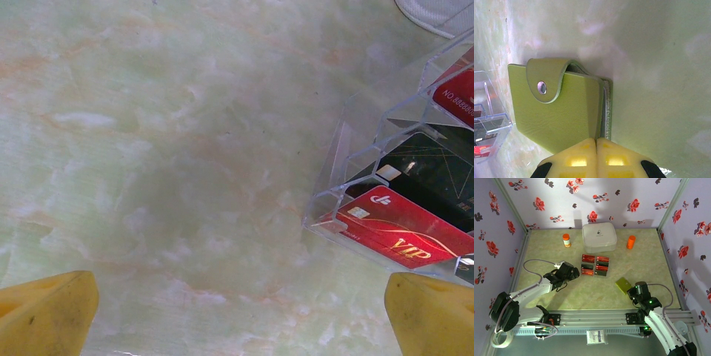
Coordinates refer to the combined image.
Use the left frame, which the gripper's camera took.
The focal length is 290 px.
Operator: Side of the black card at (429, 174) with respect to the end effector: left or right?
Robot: Right.
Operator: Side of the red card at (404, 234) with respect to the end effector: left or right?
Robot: Right.
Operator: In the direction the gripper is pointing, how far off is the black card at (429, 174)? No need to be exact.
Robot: Approx. 7cm.
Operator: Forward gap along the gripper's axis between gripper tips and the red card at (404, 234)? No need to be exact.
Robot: Approx. 7cm.
